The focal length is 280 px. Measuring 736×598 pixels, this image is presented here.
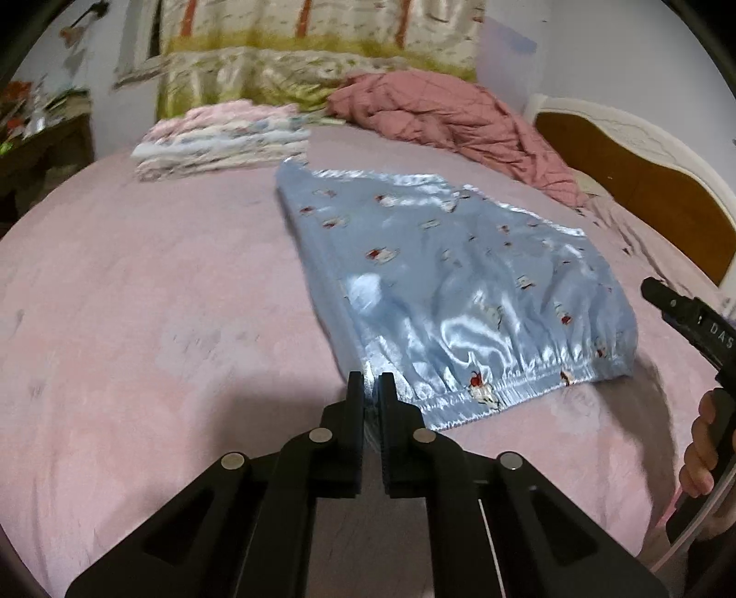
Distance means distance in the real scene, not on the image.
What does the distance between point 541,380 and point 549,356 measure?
0.080ft

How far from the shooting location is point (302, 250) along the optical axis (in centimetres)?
23.6

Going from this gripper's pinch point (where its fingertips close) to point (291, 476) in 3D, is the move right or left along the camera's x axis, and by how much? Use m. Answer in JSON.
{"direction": "left", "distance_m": 0.018}

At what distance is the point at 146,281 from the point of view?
0.593ft

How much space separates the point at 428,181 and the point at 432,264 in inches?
11.69

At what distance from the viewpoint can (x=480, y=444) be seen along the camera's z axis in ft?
0.443

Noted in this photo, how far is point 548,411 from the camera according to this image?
0.155m

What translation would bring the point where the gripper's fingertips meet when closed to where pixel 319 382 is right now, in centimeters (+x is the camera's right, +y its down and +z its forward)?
(-2.6, 0.7, 2.2)

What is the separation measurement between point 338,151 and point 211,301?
1.724 feet

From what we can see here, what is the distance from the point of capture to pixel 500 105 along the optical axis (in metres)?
0.806

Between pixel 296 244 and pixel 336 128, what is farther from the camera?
pixel 336 128

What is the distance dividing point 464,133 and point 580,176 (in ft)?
1.635

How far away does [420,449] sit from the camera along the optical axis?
2.81 inches

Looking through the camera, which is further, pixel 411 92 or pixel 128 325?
pixel 411 92

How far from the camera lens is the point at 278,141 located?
16.93 inches

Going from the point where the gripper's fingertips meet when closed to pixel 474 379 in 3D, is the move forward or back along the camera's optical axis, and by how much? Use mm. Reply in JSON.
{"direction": "forward", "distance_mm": 30}

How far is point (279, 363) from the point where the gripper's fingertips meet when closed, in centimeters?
5.6

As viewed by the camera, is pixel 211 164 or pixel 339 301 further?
pixel 211 164

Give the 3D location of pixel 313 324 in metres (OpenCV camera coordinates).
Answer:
(-0.035, 0.011, 0.183)

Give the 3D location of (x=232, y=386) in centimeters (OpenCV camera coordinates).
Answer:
(-7.3, 4.3, 13.9)

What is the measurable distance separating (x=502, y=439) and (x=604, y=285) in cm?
33.9

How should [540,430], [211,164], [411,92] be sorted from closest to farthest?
[540,430] → [211,164] → [411,92]

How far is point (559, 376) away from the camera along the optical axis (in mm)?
170

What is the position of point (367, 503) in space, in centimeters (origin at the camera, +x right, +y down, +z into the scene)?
(0.0, 8.9, 10.6)

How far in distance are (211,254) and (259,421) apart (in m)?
0.164

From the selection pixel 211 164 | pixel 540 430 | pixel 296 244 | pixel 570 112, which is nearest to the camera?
pixel 540 430

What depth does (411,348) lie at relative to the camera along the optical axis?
6.64 inches
